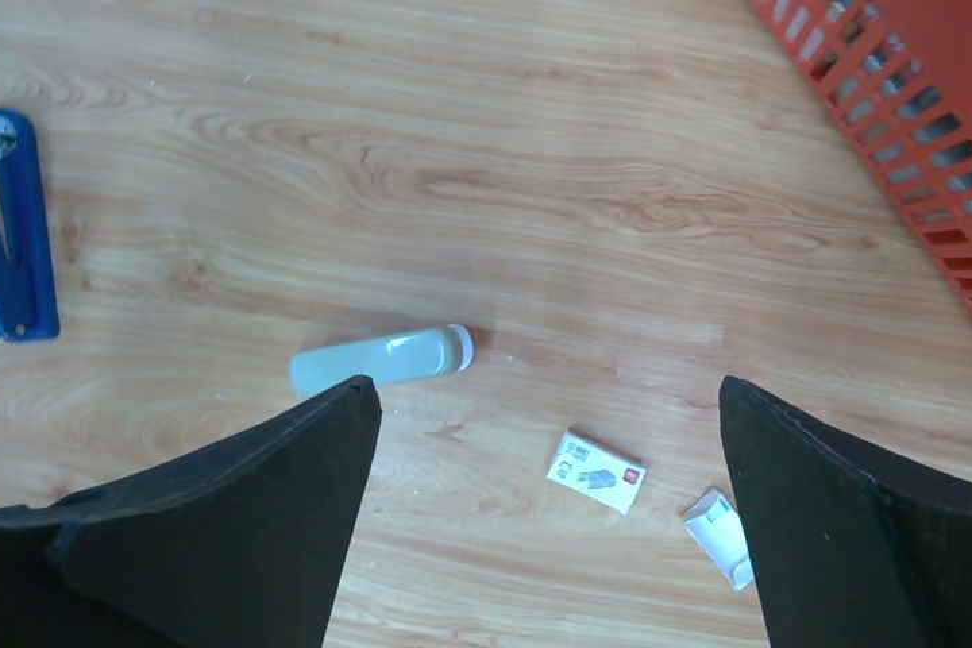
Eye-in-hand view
How far would my fingertips travel in a straight line to get to the stapler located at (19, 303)?
=> 391 mm.
gripper to the small printed box located at (591, 471): go left or go right?
=> Right.
